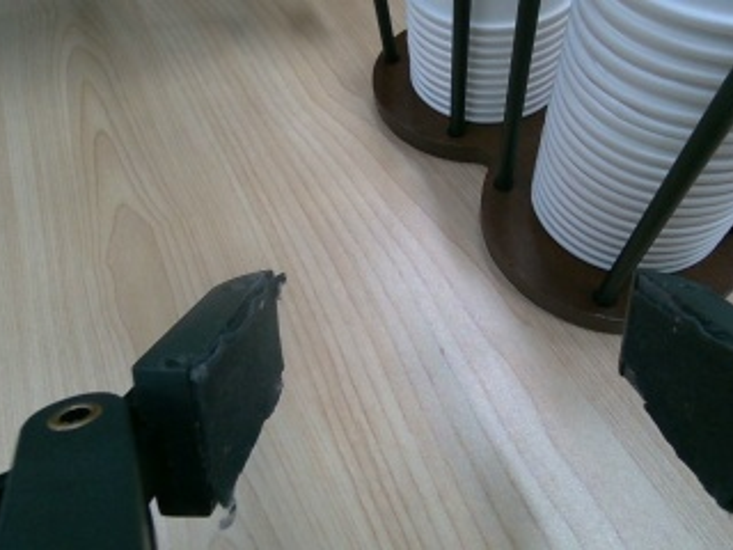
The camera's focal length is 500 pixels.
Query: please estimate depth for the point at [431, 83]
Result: Maybe 22.6 centimeters.
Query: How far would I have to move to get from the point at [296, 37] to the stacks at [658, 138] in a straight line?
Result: About 23.7 centimeters, straight-line.
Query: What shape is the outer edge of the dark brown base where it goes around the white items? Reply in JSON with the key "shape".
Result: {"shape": "rounded"}
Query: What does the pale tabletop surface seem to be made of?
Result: Wood or wood-effect laminate
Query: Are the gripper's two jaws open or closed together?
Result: The gripper's jaws are open, with a gap between them.
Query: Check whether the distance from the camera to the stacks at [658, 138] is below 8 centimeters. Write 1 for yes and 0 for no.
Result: 0
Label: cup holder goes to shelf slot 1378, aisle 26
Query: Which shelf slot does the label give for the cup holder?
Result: Slot 1378
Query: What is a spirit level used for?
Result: A spirit level is used to check whether a surface is perfectly horizontal or vertical.
